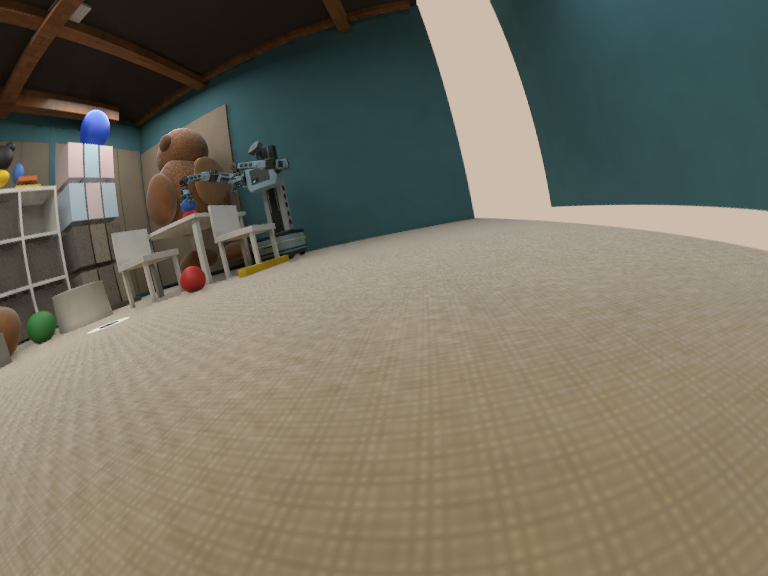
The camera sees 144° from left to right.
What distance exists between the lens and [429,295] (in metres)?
0.435

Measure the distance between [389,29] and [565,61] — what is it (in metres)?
2.094

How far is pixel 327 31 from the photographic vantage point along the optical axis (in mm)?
2765

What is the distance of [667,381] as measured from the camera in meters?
0.119

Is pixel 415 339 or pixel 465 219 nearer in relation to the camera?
pixel 415 339

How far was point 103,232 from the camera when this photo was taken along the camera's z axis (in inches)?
85.67

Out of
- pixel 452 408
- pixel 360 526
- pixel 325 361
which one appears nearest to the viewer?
pixel 360 526

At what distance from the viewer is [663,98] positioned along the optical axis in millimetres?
916

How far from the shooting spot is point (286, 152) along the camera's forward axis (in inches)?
125.73

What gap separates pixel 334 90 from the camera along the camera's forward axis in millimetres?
2958

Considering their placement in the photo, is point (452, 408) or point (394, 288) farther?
point (394, 288)

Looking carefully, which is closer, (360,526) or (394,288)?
(360,526)

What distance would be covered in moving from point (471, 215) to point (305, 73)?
2.594 metres

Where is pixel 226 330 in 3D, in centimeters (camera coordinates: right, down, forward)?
(-27.3, 7.4, 47.7)

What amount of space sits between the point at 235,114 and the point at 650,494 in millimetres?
4329

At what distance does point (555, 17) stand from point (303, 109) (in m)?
2.809

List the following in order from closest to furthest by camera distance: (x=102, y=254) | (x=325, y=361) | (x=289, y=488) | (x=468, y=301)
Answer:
(x=289, y=488) → (x=325, y=361) → (x=468, y=301) → (x=102, y=254)

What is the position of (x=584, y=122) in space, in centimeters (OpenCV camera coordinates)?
(161.9, -133.6, 183.6)

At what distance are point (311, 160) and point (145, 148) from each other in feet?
9.863

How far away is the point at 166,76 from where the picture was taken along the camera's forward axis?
2560 mm

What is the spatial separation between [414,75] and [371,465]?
365.0 cm

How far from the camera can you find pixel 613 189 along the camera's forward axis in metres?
1.739

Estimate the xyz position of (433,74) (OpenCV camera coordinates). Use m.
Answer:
(0.550, -2.372, 2.786)
